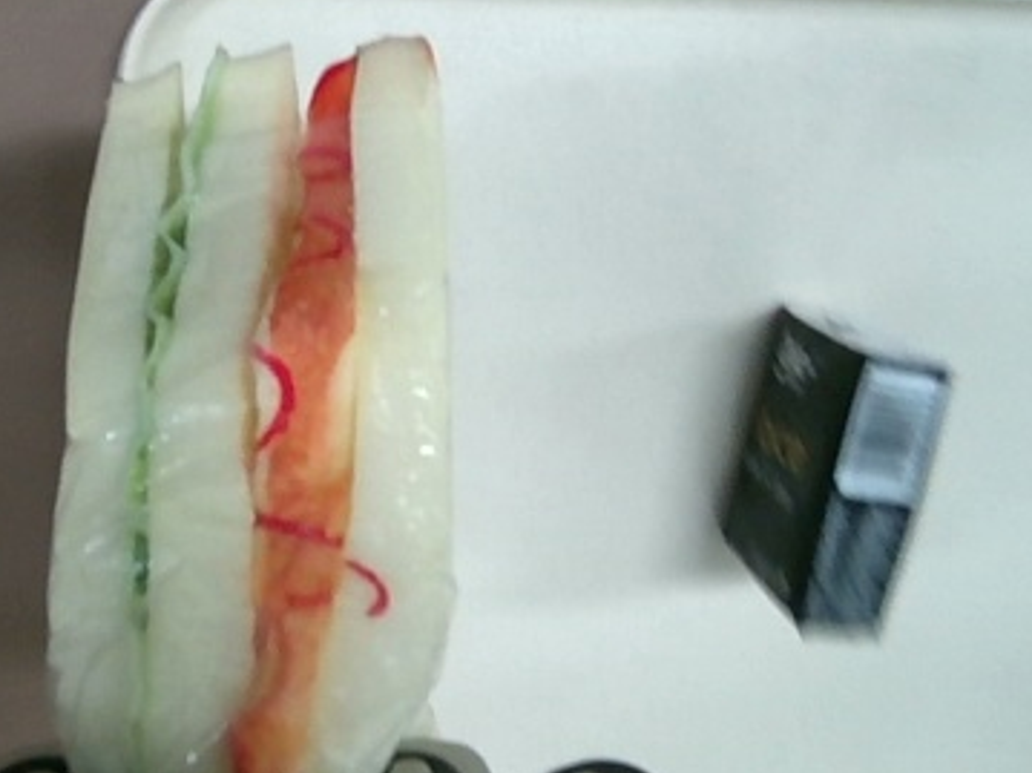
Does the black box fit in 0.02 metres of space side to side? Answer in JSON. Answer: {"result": false}
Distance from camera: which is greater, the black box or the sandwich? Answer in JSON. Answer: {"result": "black box"}
